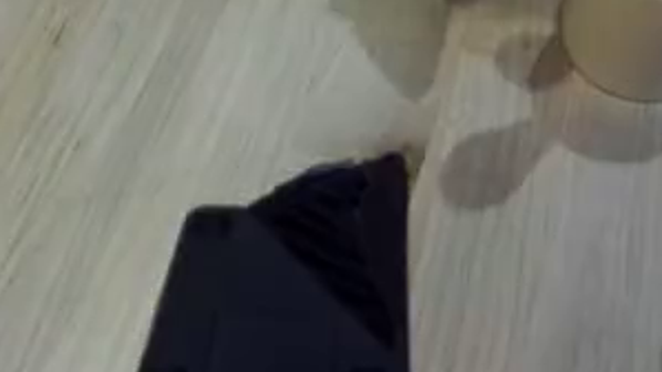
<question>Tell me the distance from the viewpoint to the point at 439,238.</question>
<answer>About 26.5cm.</answer>
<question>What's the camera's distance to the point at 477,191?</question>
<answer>About 27.1cm.</answer>
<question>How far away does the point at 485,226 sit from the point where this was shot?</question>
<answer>About 26.5cm.</answer>
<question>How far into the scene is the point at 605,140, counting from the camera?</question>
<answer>About 27.5cm.</answer>
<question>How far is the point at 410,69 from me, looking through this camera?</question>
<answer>About 29.4cm.</answer>
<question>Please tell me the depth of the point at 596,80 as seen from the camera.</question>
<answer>About 28.1cm.</answer>
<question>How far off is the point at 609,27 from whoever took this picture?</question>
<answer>About 25.7cm.</answer>
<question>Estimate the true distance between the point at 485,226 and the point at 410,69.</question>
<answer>About 6.7cm.</answer>
